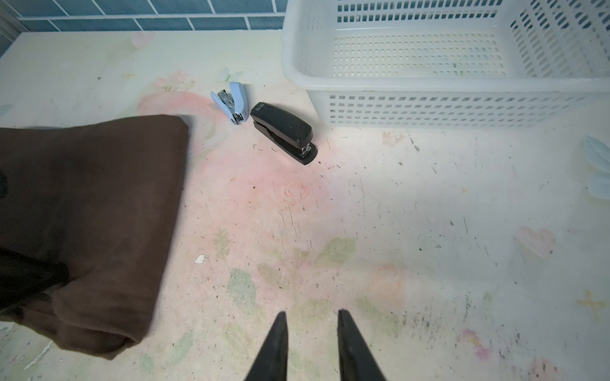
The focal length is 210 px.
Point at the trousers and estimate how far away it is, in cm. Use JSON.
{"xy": [98, 197], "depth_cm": 28.0}
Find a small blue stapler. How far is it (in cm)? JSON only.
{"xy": [231, 102], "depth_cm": 32.9}
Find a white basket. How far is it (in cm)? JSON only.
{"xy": [429, 109], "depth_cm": 24.2}
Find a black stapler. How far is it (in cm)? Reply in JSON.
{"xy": [283, 132], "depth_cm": 26.8}
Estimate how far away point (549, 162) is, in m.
0.270
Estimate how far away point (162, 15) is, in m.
0.443
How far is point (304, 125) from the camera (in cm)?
26.5
